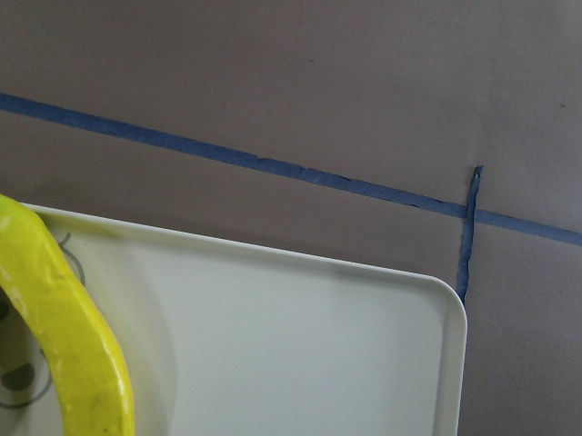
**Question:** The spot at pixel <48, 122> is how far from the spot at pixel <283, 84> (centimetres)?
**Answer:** Estimated: 15.0 cm.

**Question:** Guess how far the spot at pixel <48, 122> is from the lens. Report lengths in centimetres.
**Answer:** The spot at pixel <48, 122> sits about 25.2 cm away.

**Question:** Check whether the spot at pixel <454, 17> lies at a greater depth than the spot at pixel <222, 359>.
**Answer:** Yes.

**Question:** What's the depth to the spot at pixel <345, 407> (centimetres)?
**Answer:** Depth: 28.0 cm.

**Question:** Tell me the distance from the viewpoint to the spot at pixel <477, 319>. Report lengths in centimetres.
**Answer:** Its depth is about 31.5 cm.

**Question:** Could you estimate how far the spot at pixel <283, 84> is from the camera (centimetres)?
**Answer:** 29.4 cm.

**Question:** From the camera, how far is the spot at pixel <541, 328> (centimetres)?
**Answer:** 32.9 cm.

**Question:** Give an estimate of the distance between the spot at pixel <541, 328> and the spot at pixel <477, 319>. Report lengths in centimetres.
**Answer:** About 5.9 cm, straight-line.

